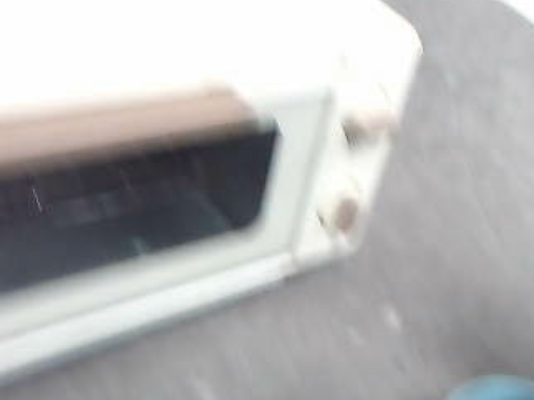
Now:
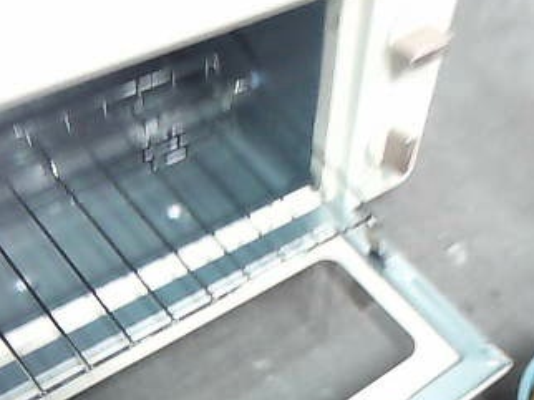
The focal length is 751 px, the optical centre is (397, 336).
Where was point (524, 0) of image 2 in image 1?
[460, 127]
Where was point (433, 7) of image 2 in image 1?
[389, 91]
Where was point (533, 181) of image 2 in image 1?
[460, 268]
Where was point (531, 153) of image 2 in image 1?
[460, 245]
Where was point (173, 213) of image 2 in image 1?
hidden
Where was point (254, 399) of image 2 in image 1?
out of view
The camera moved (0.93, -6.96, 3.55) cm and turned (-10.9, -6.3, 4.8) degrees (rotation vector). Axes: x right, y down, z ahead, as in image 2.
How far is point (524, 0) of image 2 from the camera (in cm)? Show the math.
Match in image 1: (460, 127)
Lens distortion: small
Corrected for the turn = (460, 127) rotated by (10.9, 6.3, -4.8) degrees = (527, -51)
Disparity in y = -51 - 0 = -51 px
Pixels from centre = -51 - 336 = -387 px
Depth = (focal length * move down - pixels from centre * move ahead) / disparity = (751 * (-6.96) - (-387) * 3.55) / (-51) = (-5226.96 - (-1373.85)) / (-51) = -3853.11 / (-51) = 75.6 cm
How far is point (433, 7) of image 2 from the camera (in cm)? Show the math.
Match in image 1: (389, 91)
Lens distortion: small
Corrected for the turn = (389, 91) rotated by (10.9, 6.3, -4.8) degrees = (446, -83)
Disparity in y = -83 - 7 = -90 px
Pixels from centre = -83 - 336 = -419 px
Depth = (focal length * move down - pixels from centre * move ahead) / disparity = (751 * (-6.96) - (-419) * 3.55) / (-90) = (-5226.96 - (-1487.45)) / (-90) = -3739.51 / (-90) = 41.6 cm
